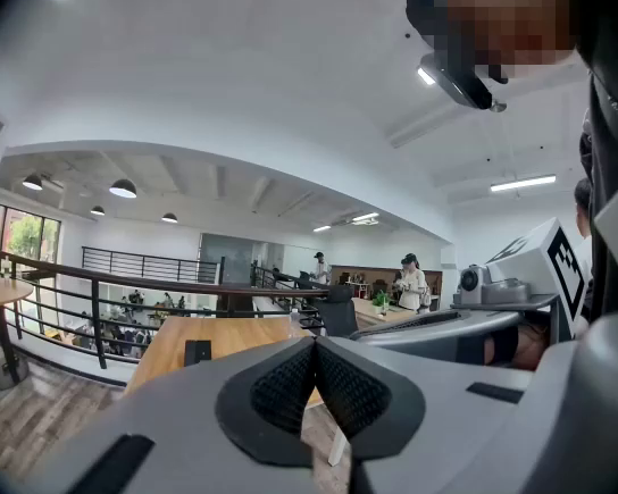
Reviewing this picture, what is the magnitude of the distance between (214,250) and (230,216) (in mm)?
1254

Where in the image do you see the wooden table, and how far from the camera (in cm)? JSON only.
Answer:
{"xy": [227, 342], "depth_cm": 85.8}

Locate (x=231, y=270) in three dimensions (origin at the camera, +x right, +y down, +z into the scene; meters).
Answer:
(-2.668, 0.804, 5.594)

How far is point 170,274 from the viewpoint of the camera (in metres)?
4.476

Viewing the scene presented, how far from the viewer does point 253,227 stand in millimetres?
5707

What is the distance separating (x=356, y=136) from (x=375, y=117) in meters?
0.491

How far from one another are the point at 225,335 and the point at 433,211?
3547mm

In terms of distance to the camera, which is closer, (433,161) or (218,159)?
(218,159)

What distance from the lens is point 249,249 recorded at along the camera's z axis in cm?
592.4

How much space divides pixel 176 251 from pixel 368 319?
566.4 centimetres

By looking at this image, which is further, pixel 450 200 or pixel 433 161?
pixel 450 200

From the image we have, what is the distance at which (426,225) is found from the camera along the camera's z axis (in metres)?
2.545

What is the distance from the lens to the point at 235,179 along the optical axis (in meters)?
4.085

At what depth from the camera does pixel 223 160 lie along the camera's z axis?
1.246 meters

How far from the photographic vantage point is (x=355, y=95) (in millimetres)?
1659

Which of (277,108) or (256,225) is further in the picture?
(256,225)

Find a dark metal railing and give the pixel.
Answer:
(91,302)

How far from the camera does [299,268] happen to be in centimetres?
600.8

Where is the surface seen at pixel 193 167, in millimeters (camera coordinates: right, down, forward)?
(-2713, -1887, 3462)
